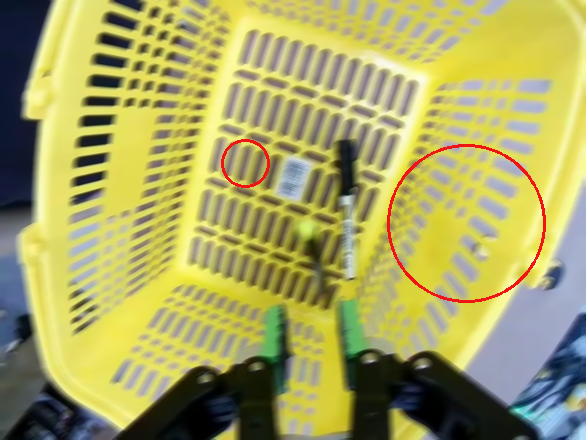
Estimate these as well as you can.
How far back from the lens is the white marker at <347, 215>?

Approximately 30.1 cm.

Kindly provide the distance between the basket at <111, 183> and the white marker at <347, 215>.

The distance is about 20.1 cm.

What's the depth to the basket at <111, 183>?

19.8 cm or so.

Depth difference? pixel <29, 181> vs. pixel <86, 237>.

10.2 cm behind.

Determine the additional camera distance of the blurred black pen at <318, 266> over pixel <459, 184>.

Roughly 13.7 cm.

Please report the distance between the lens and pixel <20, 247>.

Maybe 14.2 cm.

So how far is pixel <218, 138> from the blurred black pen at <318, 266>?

~15.9 cm

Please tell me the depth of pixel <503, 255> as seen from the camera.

It's about 13.6 cm away.

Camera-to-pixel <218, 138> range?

Close to 30.6 cm.

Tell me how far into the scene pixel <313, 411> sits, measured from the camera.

Looks like 24.8 cm.

